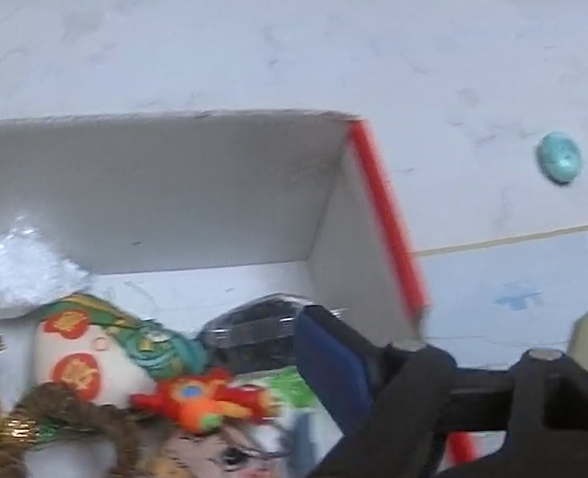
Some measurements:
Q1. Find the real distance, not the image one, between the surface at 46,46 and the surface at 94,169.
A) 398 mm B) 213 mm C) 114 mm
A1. B

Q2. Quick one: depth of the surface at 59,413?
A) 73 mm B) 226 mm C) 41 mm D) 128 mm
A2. B

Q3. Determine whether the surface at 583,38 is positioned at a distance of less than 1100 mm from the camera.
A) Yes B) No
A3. A

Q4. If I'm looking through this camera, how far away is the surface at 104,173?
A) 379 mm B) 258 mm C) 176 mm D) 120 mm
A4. B

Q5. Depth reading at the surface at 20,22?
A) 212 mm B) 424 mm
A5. B

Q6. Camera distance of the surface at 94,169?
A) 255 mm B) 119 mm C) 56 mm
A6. A

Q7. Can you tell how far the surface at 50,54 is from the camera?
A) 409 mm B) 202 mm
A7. A

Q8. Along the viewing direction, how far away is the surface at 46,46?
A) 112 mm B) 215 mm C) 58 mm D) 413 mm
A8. D

